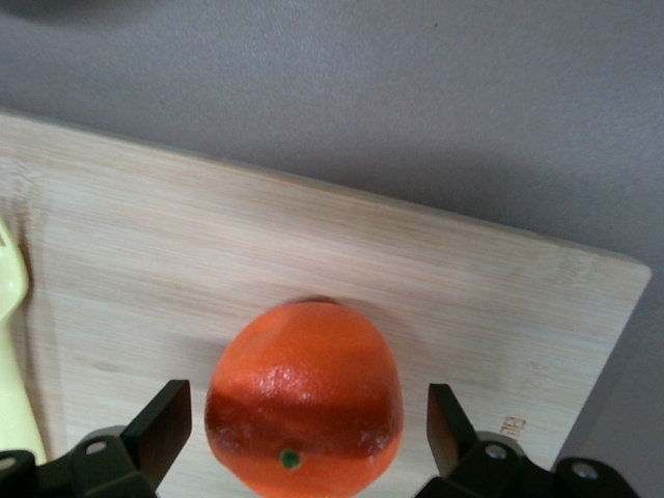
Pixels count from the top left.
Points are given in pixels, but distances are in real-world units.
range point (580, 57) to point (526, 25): 1.0 inches
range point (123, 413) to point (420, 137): 7.6 inches
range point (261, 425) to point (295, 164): 4.0 inches
